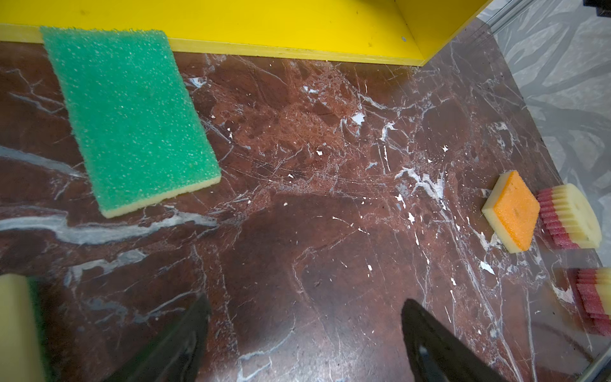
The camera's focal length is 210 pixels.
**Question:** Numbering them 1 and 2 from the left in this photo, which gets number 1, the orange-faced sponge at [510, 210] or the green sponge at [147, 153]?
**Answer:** the green sponge

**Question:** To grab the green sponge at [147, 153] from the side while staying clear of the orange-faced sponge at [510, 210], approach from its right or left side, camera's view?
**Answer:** left

